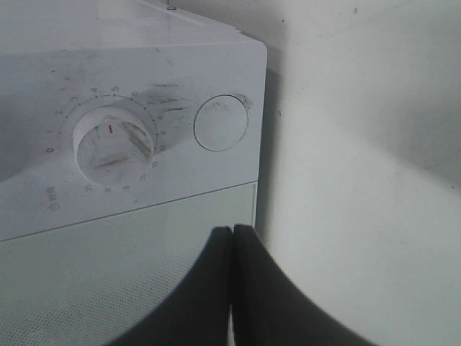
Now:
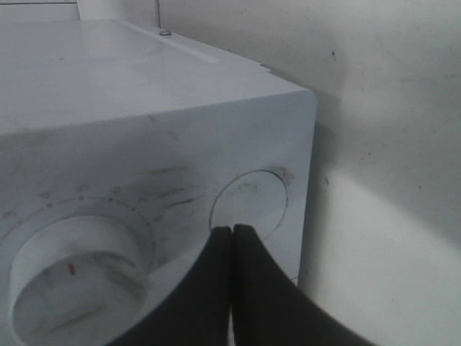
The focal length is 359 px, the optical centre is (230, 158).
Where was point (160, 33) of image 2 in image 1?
[167, 8]
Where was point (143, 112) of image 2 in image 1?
[153, 45]
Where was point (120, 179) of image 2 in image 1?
[138, 86]
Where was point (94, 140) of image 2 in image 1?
[124, 59]
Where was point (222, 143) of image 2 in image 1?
[202, 72]
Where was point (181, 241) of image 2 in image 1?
[174, 136]
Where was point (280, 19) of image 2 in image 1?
out of view
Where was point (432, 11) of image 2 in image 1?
out of view
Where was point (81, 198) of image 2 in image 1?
[115, 95]
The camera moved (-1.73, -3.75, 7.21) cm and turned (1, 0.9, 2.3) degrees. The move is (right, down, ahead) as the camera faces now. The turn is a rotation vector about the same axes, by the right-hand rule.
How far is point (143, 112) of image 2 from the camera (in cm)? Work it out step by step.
Match in image 1: (153, 45)
Lens distortion: small
Corrected for the turn = (153, 45) rotated by (-1, -0.9, -2.3) degrees = (143, 55)
Shift in y = 55 − 112 = -57 px
Pixels from centre = 55 − 158 = -103 px
Depth = (focal length × move down − pixels from centre × move ahead) ÷ shift = (359 × (-3.75) − (-103) × 7.21) ÷ (-57) = (-1346.25 − (-742.63)) ÷ (-57) = -603.62 ÷ (-57) = 10.6 cm
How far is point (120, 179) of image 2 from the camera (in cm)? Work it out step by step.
Match in image 1: (138, 86)
Lens distortion: small
Corrected for the turn = (138, 86) rotated by (-1, -0.9, -2.3) degrees = (130, 96)
Shift in y = 96 − 179 = -83 px
Pixels from centre = 96 − 158 = -62 px
Depth = (focal length × move down − pixels from centre × move ahead) ÷ shift = (359 × (-3.75) − (-62) × 7.21) ÷ (-83) = (-1346.25 − (-447.02)) ÷ (-83) = -899.23 ÷ (-83) = 10.8 cm
